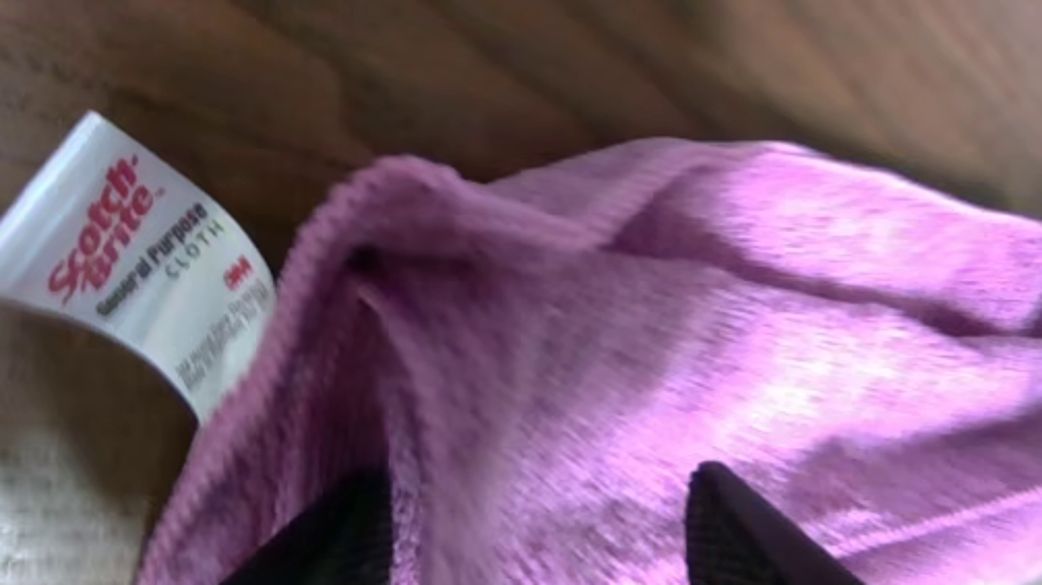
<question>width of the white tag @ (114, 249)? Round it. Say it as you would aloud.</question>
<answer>two centimetres</answer>
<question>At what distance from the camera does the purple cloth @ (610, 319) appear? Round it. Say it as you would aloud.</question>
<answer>twelve centimetres</answer>
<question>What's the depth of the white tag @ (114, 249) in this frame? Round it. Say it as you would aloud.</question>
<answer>eight centimetres</answer>
